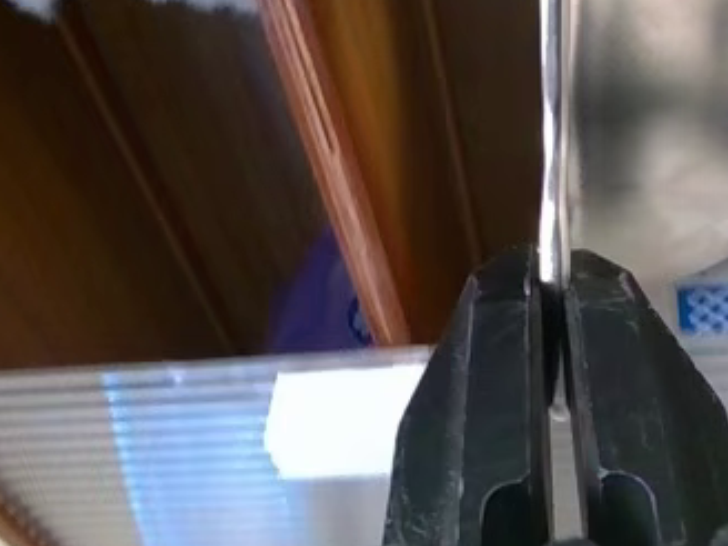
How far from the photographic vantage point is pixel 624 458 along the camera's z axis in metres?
0.074

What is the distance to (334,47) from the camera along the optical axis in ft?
0.658

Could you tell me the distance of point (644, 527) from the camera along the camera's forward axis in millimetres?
71

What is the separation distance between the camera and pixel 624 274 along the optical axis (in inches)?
3.93

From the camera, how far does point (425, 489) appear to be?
0.247 feet

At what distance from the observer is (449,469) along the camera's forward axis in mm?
76

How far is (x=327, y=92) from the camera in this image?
199 mm

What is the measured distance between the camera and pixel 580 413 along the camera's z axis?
3.14 inches

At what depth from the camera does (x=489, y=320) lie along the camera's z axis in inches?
3.67
